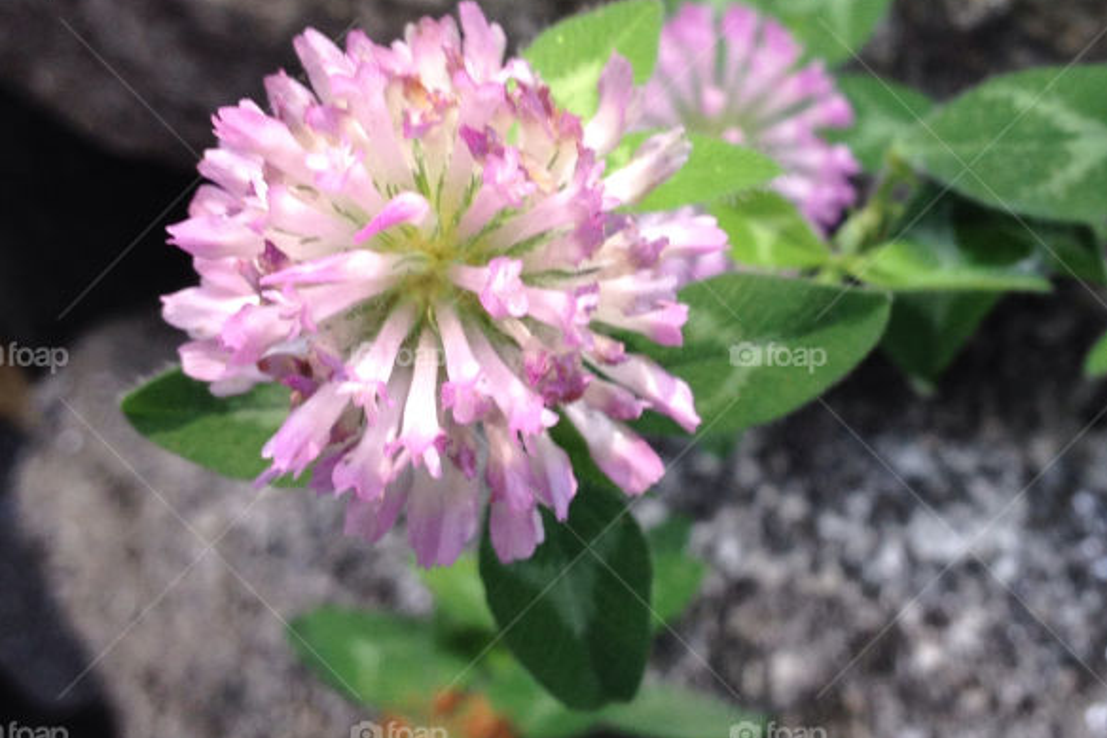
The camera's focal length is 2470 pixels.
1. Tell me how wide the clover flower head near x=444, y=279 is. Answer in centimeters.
About 2.6 cm.
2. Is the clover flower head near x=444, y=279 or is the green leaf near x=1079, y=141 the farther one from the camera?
The green leaf.
